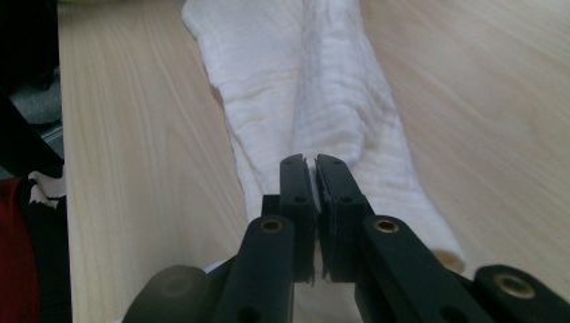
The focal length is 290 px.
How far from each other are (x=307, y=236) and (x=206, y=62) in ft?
0.601

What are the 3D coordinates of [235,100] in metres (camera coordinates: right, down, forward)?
(-0.032, -0.040, 0.191)

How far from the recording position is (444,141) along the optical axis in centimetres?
15.2

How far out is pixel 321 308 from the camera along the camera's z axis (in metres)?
0.121

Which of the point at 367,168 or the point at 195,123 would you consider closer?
the point at 367,168

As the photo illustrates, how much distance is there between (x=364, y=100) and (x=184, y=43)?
0.171 meters

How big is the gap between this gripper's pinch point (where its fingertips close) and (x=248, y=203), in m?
0.051

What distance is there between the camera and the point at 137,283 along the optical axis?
140 millimetres

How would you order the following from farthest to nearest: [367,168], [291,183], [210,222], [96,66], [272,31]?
[96,66] → [272,31] → [210,222] → [367,168] → [291,183]

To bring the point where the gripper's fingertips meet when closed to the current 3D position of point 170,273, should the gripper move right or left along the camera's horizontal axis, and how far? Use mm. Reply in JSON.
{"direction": "left", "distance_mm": 32}

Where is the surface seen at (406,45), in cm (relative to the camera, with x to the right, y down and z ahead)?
(8.2, -7.8, 19.5)

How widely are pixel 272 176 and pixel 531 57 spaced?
0.169 m

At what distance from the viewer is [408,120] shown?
16.3cm

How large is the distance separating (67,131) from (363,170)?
0.211 meters

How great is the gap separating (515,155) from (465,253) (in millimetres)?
60

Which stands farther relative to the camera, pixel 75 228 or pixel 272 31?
pixel 272 31

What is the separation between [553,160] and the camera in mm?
137

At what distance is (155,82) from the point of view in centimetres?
22.2

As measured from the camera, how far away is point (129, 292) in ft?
0.455

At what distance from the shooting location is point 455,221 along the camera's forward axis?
0.130m

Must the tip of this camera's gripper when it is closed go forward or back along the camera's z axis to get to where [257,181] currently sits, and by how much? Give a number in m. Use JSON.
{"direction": "forward", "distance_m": 0.046}

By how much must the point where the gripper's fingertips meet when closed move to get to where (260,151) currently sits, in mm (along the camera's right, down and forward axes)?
(-23, -12, 54)

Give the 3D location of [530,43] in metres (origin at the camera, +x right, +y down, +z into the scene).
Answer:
(0.150, -0.072, 0.177)

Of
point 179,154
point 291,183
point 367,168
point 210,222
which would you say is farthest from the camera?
point 179,154

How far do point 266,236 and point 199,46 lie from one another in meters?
0.212

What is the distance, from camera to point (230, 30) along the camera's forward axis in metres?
0.237
